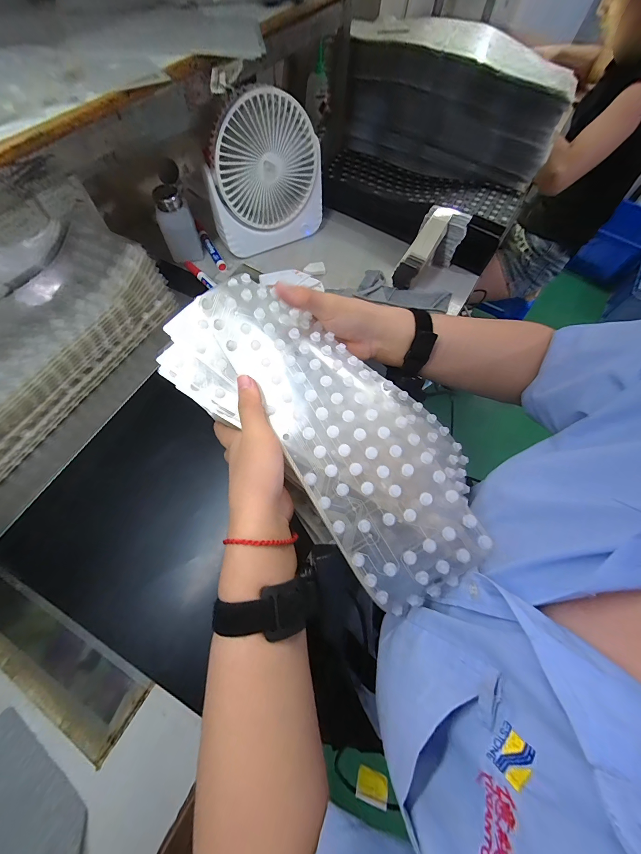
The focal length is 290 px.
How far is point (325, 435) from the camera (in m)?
0.25
